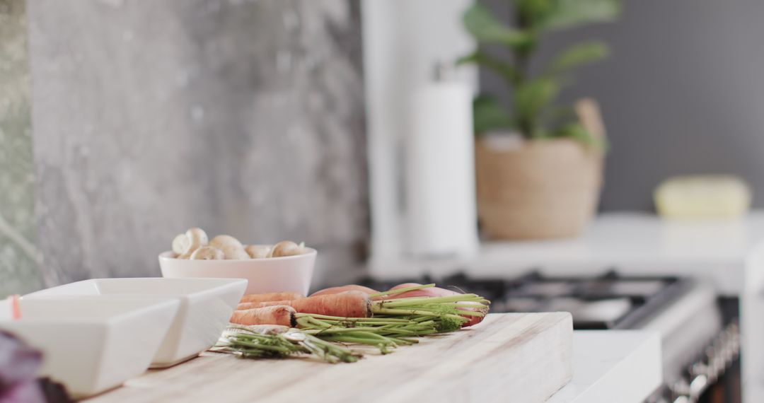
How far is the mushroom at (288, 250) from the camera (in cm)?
202.0
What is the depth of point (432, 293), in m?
1.787
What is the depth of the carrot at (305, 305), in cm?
171.9
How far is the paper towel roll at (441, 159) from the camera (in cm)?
270.9
